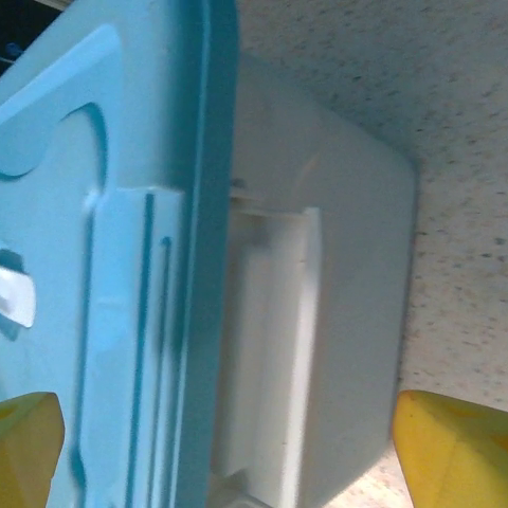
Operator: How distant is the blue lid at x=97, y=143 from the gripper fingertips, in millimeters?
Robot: Approx. 91 mm
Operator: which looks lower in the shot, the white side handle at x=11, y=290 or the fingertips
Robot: The fingertips
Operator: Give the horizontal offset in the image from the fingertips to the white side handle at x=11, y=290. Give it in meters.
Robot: Left: 0.108 m
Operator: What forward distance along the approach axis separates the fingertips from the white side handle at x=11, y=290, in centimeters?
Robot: Approx. 11.1 cm
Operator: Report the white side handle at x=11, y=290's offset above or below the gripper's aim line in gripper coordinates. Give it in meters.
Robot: Down: 0.034 m
